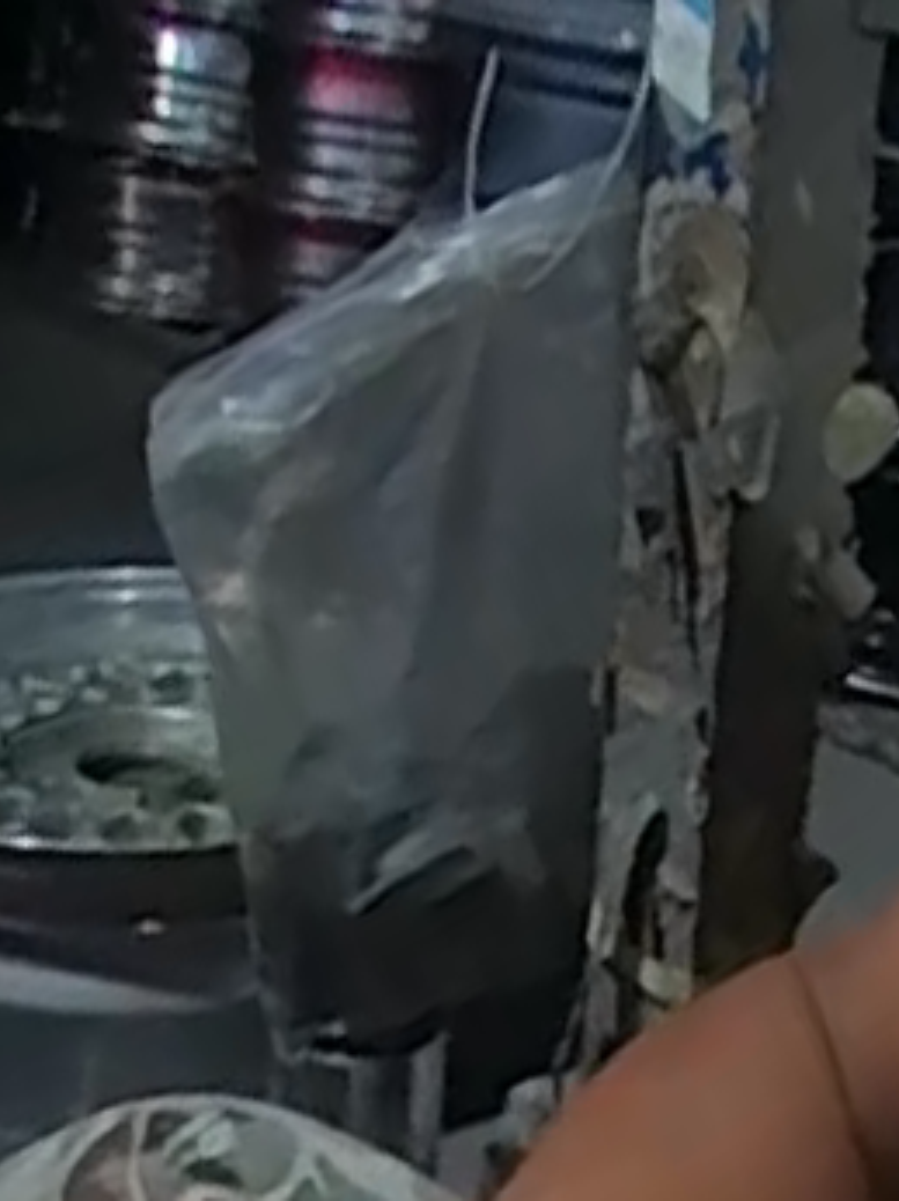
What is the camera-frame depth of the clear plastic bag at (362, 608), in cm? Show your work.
Edge pixels: (415, 230), (373, 1050)
Actual size across the view ≈ 27.3 cm
Size in the image = √((415 - 373)² + (1050 - 230)²) = 821 px
Focal length ≈ 2170 px
Distance from the camera = focal length · actual size / size in the image = 2170 · 27.3 / 821 = 72.2 cm
